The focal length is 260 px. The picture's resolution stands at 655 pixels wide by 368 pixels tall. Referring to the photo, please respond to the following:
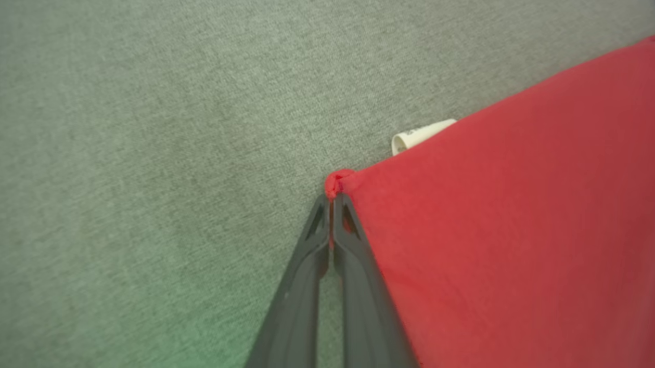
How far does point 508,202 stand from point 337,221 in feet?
0.26

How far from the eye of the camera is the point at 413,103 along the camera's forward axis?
11.2cm

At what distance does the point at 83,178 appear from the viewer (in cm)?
9.1

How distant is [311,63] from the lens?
0.11 metres

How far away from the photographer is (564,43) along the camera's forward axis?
0.13 metres

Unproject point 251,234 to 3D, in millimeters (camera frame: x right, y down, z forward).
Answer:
(-28, 19, 92)

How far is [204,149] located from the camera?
0.320ft

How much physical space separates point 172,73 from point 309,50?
0.193 feet

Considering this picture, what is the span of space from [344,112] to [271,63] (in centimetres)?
3.8

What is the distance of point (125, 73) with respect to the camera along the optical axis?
10.3 cm

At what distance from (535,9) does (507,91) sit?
6.3cm

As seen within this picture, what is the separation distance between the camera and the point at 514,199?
10.8cm

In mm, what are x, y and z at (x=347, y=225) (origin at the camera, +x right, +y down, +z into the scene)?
(7, 15, 91)

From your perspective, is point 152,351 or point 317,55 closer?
point 152,351

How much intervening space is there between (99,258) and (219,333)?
0.167 ft

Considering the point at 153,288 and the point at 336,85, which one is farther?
the point at 336,85

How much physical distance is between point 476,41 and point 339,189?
0.341ft

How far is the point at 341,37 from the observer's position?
0.382 ft

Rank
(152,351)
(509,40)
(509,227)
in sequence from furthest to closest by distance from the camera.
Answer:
1. (509,40)
2. (509,227)
3. (152,351)

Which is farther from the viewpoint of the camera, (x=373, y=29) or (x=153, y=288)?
(x=373, y=29)

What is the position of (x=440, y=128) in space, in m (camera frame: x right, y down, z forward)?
(0.050, -0.025, 0.110)

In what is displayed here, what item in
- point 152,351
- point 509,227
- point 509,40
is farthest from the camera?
point 509,40

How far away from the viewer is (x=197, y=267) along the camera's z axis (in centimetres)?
8.8
